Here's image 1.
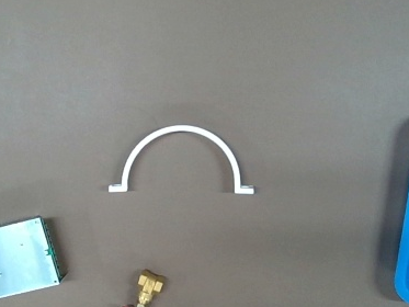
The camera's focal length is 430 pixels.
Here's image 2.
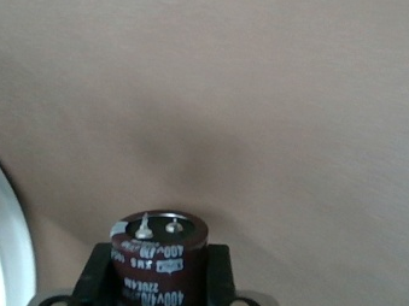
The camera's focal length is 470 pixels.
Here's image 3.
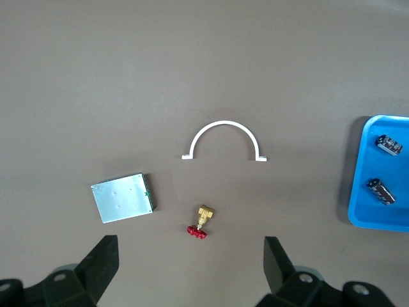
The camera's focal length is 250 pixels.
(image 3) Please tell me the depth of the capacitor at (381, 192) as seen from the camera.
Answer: 22.1 inches
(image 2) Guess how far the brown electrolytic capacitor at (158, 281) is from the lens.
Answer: 5.4 inches
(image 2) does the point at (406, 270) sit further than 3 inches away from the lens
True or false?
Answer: True
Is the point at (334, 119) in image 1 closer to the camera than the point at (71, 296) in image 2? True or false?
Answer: False
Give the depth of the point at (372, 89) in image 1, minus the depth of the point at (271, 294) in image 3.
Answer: 20.7 inches
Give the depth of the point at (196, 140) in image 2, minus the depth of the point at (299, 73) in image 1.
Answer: -16.8 inches
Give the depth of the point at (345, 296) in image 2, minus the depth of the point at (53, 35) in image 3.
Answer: -15.6 inches
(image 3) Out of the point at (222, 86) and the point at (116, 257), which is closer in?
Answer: The point at (116, 257)
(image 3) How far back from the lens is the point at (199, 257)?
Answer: 25.4 inches
